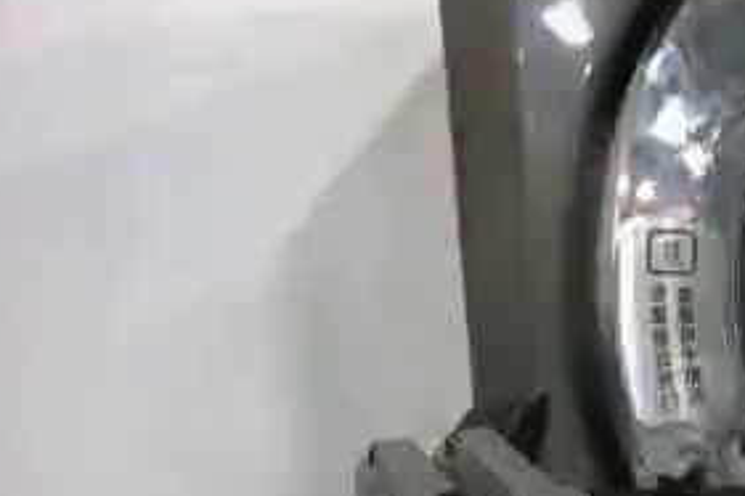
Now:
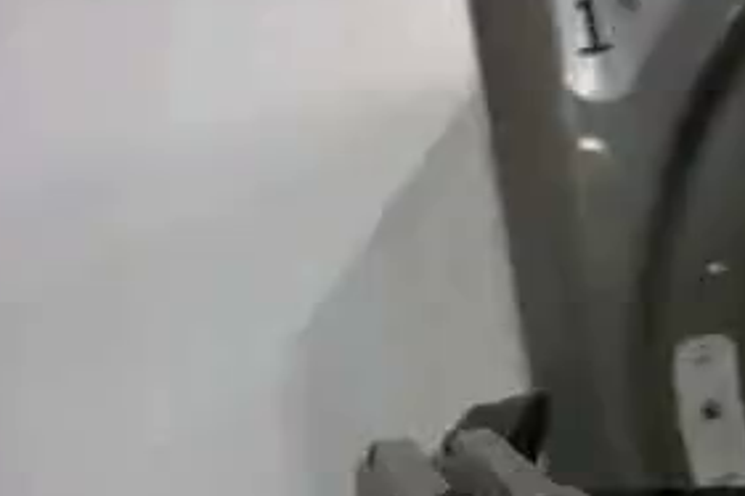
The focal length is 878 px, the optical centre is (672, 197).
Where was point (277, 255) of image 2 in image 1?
[277, 151]
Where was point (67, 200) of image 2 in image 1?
[77, 81]
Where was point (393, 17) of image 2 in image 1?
out of view
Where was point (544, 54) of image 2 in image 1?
out of view
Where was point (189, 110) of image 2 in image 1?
[199, 1]
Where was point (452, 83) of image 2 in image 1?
out of view
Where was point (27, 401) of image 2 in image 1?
[33, 273]
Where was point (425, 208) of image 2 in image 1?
[426, 115]
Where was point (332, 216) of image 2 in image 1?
[334, 116]
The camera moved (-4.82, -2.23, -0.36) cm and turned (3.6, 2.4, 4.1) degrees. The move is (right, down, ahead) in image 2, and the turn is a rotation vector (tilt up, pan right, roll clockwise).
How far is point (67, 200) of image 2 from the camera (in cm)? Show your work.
Same point in image 1: (77, 81)
Lens distortion: small
Without the rotation = (77, 81) rotated by (-3.6, -2.4, -4.1) degrees = (20, 179)
Disparity in x = 20 - 67 = -47 px
Pixels from centre = 20 - 672 = -652 px
Depth = (focal length × move right - pixels from centre × move ahead) / disparity = (878 × (-4.82) - (-652) × (-0.36)) / (-47) = (-4231.96 - 234.72) / (-47) = -4466.68 / (-47) = 95.0 cm
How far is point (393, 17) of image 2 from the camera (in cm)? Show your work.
Same point in image 1: out of view, so can't triangulate
Depth by eye ≈ 107.6 cm
